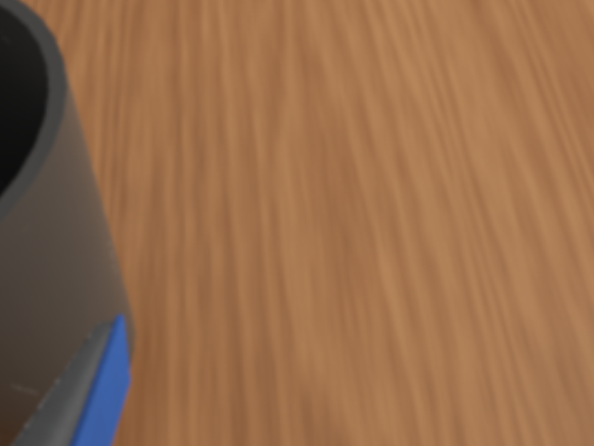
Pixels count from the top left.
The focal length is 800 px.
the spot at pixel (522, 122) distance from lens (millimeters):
245
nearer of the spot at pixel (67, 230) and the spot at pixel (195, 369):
spot at pixel (67, 230)
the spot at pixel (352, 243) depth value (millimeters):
228
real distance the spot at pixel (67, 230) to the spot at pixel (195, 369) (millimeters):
79
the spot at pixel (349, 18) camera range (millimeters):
272
